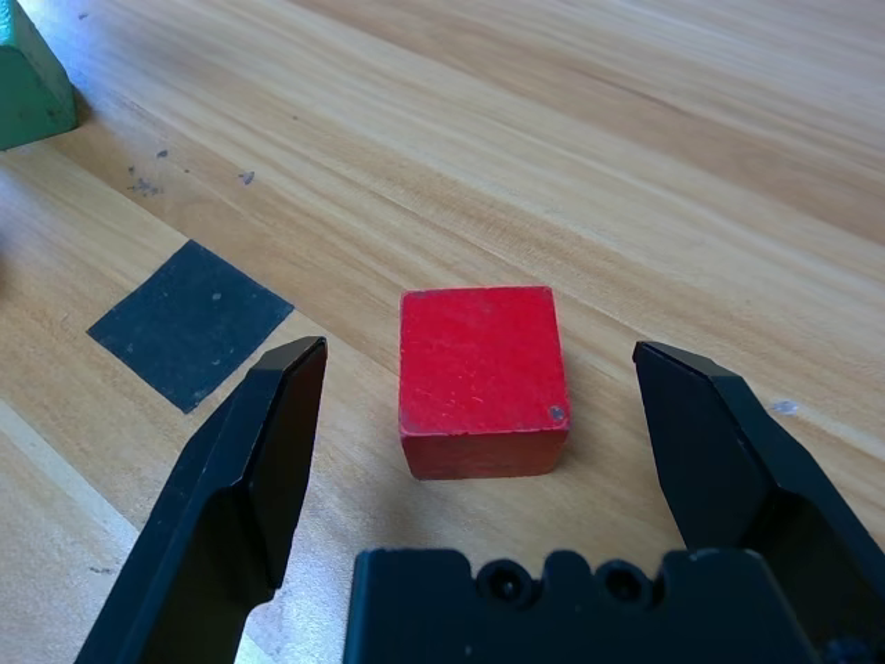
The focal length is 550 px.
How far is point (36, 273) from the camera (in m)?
0.201
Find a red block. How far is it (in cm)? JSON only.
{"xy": [483, 363], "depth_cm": 12.9}
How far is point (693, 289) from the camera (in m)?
0.180
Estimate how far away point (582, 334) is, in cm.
17.4
